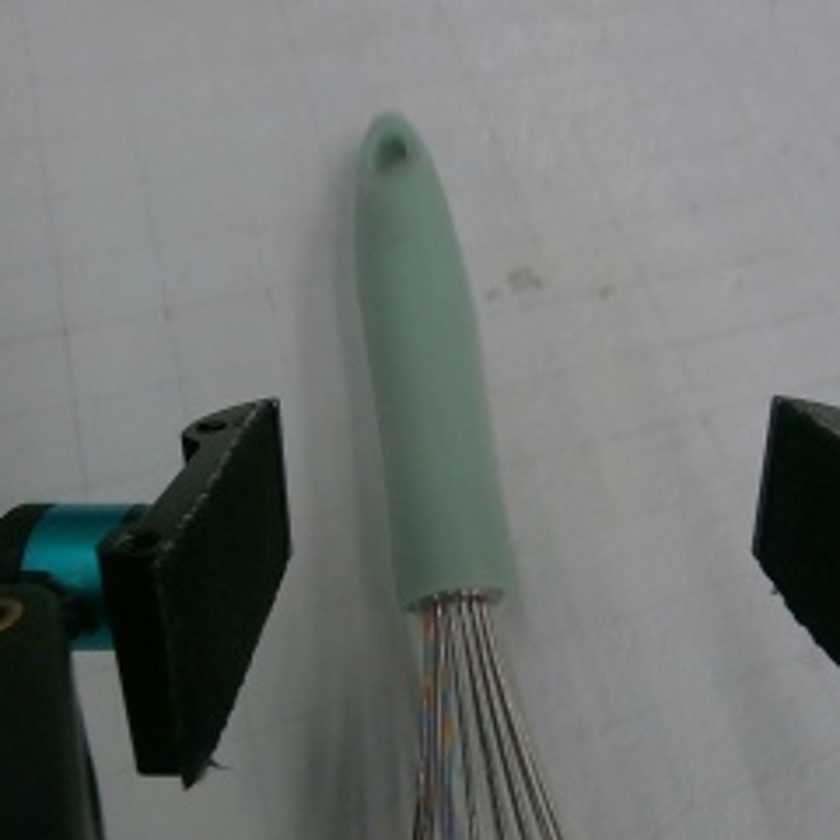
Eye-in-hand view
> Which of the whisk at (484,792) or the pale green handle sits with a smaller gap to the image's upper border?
the pale green handle
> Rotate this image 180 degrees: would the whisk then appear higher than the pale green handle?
yes
